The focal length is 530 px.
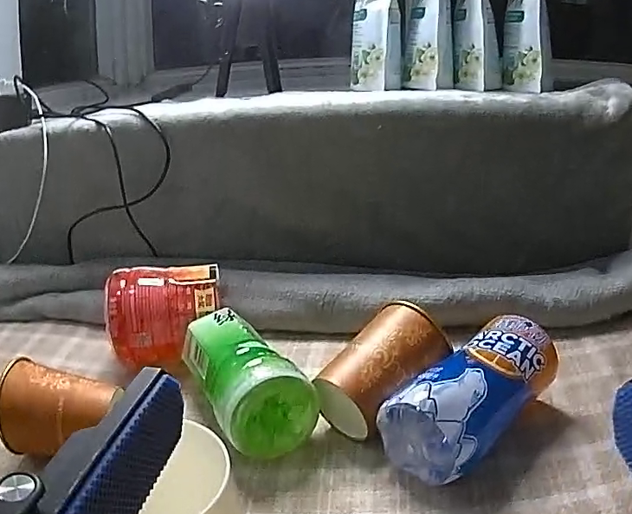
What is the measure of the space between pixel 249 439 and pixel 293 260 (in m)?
0.224

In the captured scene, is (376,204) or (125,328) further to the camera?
(376,204)

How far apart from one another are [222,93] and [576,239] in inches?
16.08

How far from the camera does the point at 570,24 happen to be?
106.7cm

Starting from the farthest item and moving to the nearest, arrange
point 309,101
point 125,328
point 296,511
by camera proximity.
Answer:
1. point 309,101
2. point 125,328
3. point 296,511

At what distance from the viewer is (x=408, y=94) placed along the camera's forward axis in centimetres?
46.3

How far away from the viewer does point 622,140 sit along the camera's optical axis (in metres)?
0.423

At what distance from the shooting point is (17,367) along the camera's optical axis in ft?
1.059

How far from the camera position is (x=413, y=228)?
482 millimetres

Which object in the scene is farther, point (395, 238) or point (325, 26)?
point (325, 26)

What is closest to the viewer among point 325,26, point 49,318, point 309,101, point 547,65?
point 309,101

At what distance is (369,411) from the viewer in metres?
0.316

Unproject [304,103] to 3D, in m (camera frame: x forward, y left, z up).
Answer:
(0.464, 0.012, 0.136)

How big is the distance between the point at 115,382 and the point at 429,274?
29.9 cm

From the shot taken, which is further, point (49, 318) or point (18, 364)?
point (49, 318)

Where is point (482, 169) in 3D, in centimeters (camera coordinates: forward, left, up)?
(45.3, -14.7, 7.8)

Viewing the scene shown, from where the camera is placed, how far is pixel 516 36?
22.28 inches

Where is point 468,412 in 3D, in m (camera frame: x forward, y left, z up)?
(0.274, -0.081, -0.085)

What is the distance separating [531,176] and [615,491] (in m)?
0.289

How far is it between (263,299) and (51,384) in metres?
0.206

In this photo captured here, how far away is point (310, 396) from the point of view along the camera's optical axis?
326mm

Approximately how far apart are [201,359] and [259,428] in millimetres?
75

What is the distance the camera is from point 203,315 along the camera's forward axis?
1.331ft
